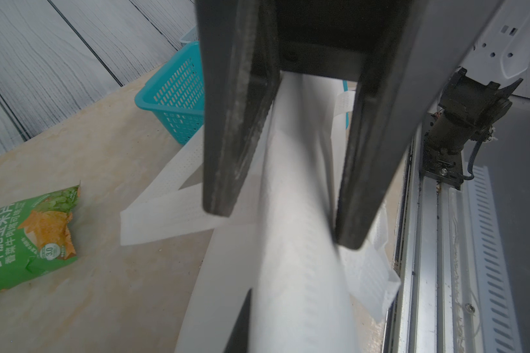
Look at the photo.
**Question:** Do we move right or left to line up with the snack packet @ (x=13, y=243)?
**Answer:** Left.

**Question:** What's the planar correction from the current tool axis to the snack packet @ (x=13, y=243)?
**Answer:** Left by 30.7 centimetres / down by 10.6 centimetres.

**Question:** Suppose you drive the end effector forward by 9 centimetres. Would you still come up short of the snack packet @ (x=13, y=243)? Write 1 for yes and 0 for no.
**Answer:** 1

